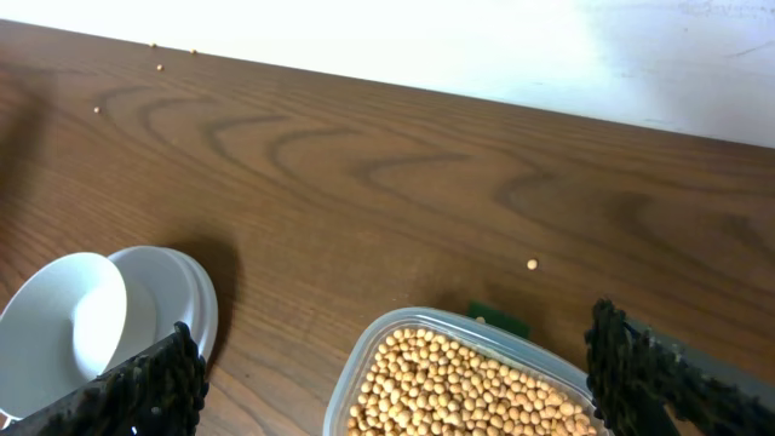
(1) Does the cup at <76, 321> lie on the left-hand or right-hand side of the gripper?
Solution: left
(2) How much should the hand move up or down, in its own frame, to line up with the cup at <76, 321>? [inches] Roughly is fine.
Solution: down: 6 in
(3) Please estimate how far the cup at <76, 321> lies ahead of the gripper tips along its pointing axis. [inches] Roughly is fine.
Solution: 8 in
